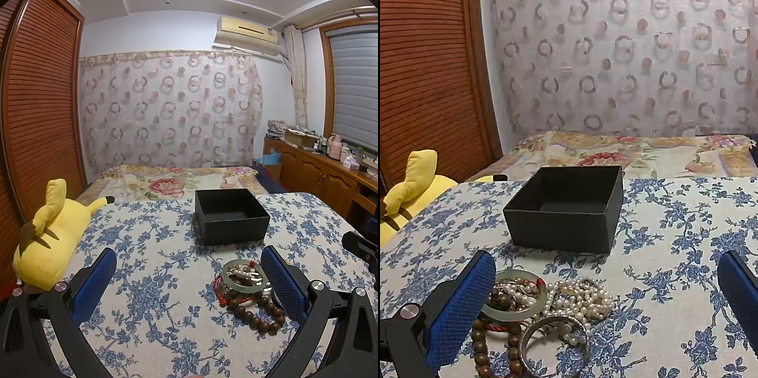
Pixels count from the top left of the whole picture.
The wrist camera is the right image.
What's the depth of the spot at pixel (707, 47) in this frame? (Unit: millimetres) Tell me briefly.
Somewhere near 1699 millimetres.

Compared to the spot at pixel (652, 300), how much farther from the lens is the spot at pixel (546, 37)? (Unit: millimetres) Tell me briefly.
Around 1790 millimetres, I think.

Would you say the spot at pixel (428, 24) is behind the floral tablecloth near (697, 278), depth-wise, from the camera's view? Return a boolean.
true

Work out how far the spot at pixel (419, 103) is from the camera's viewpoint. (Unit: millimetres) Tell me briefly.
About 997 millimetres from the camera.

